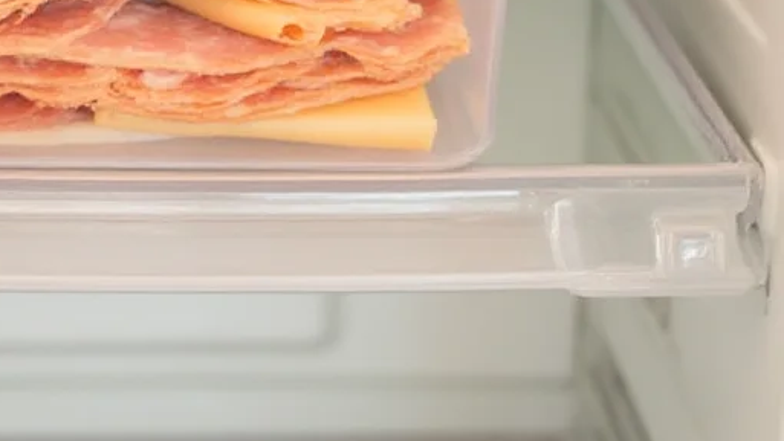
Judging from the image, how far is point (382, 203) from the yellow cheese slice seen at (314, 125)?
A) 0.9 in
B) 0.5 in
A
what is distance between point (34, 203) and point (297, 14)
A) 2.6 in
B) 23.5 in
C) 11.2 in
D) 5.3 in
A
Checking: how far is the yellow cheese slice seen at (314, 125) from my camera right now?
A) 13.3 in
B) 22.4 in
B
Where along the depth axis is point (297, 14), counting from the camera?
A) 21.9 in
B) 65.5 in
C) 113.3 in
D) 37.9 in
A
